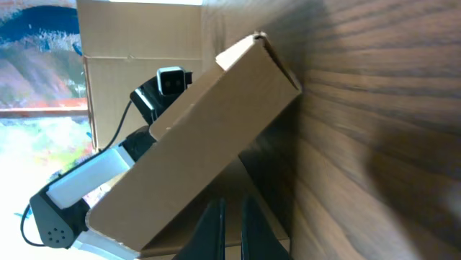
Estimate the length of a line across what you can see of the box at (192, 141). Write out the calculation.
True size ≈ 13.1 cm
Edges: (101, 233), (276, 57)
Size in pixels = √((276 - 101)² + (233 - 57)²) = 248 px
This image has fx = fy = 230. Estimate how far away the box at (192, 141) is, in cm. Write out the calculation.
Depth = focal length · true size / size in pixels = 230 · 13.1 / 248 = 12.1 cm
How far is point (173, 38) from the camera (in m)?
0.98
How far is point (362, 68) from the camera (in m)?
0.09
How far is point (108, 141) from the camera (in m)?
1.02
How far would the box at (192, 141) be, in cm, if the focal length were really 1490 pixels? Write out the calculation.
Depth = focal length · true size / size in pixels = 1490 · 13.1 / 248 = 78.7 cm
